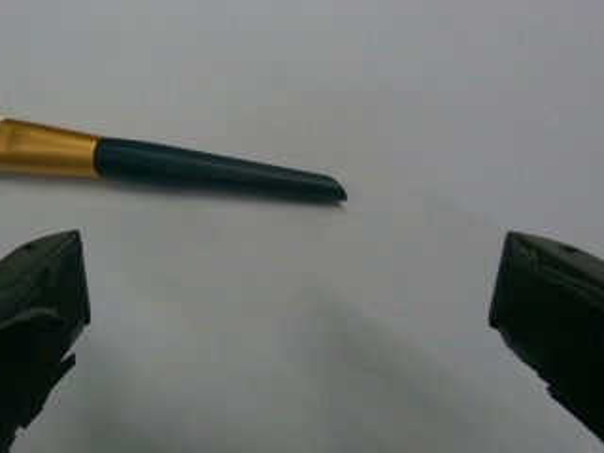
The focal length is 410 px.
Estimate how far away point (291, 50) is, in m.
0.197
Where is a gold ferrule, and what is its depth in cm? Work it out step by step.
Position in the image: (33, 148)
Edges: (42, 174), (47, 127)
Span in pixels = √((47 − 42)² + (174 − 127)²) = 47 px
Real span ≈ 2.0 cm
Depth = focal length × real span ÷ span in pixels = 410 × 2.0 ÷ 47 = 17.4 cm
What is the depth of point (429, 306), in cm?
14.5
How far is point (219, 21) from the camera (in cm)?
20.9
